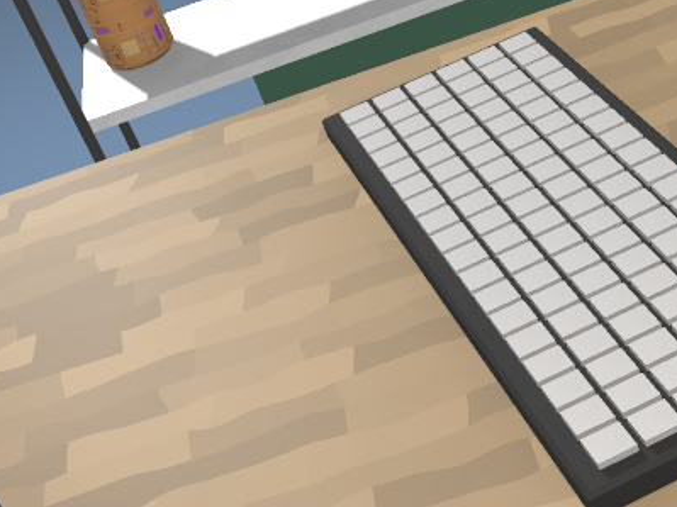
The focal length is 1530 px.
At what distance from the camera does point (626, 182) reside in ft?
2.22

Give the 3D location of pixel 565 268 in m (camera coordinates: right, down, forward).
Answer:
(0.095, 0.006, 0.637)

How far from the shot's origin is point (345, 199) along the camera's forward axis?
2.564 feet

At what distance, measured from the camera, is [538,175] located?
2.313 feet

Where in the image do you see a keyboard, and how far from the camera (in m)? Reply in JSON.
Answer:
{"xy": [603, 270], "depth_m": 0.627}

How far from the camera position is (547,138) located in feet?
2.41

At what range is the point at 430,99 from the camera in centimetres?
80.3

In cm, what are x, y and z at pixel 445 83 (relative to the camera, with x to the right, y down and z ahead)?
(5.7, -9.1, 81.7)

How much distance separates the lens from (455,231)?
2.262ft

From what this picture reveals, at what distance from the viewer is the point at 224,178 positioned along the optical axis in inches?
33.18

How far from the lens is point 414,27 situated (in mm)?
2244
